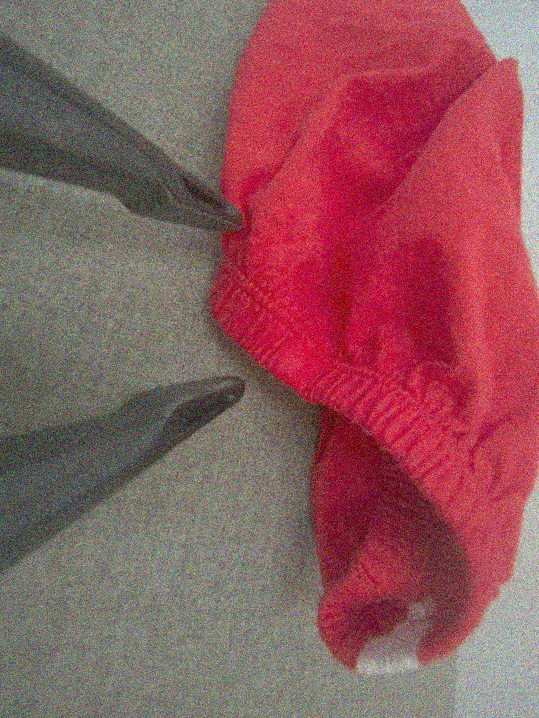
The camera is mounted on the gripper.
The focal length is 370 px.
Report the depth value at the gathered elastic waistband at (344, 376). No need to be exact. 0.10 m, roughly.
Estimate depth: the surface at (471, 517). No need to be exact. Somewhere near 0.09 m.
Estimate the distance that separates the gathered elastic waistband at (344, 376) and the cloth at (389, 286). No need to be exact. Approximately 0.03 m.
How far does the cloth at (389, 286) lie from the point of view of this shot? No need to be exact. Maybe 0.10 m.
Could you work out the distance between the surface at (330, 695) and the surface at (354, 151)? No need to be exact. It's about 0.20 m.
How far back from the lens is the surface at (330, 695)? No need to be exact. About 0.15 m.
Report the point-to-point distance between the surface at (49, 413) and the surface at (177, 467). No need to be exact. 0.04 m
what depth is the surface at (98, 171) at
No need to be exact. 0.06 m.
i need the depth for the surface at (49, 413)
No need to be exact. Its depth is about 0.09 m.
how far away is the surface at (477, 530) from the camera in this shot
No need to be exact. The camera is 0.09 m from the surface at (477, 530).
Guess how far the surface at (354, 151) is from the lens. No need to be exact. Depth: 0.12 m.
